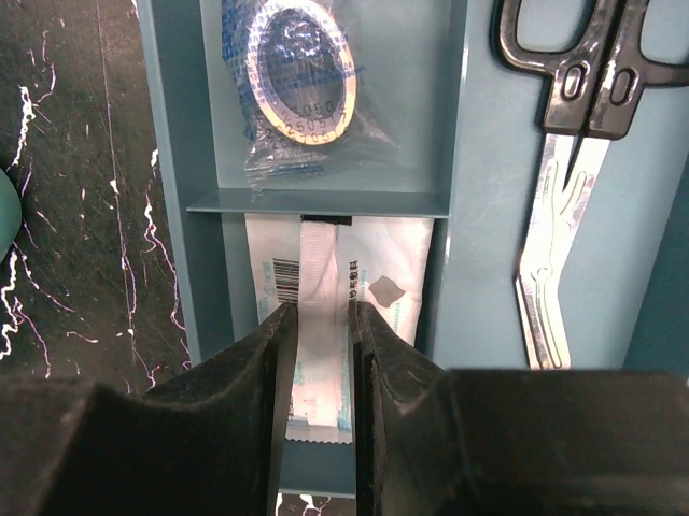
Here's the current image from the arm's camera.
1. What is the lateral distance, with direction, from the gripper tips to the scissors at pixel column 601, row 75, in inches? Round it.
right 3
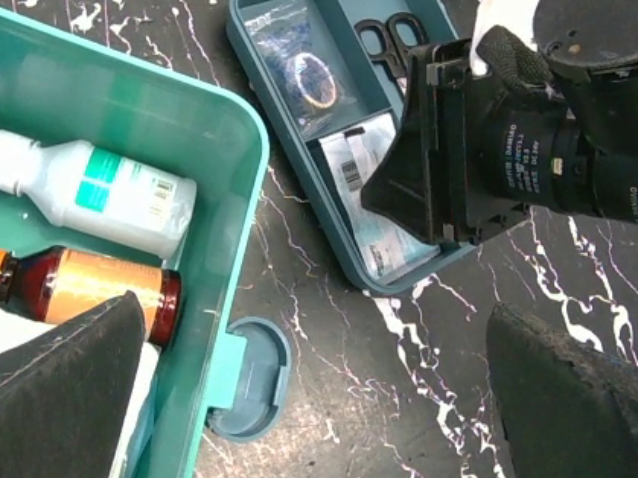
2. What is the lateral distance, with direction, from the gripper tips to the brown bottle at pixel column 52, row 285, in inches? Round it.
left 5
